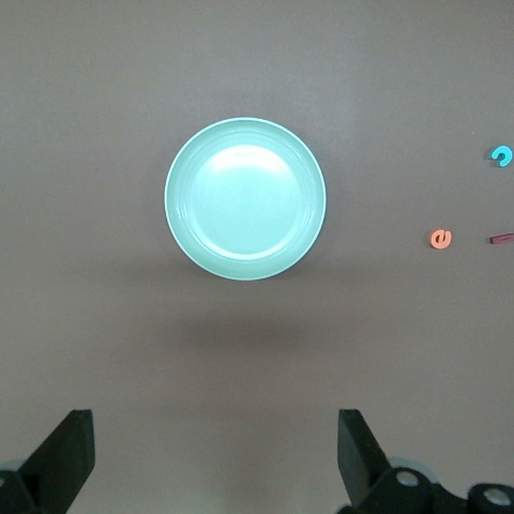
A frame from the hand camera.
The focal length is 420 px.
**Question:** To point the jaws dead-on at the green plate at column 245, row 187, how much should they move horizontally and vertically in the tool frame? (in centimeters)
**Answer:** right: 1.3 cm; up: 12.3 cm

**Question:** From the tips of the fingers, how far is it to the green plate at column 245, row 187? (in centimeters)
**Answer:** 39.2 cm

